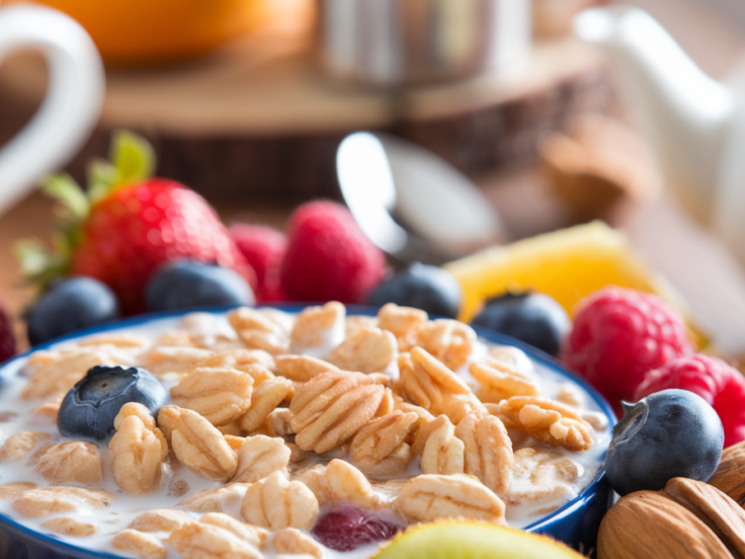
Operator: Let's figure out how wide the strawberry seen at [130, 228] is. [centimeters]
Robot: It measures about 3.9 cm.
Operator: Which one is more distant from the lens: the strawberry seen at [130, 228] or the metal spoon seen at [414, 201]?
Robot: I'd go with the metal spoon.
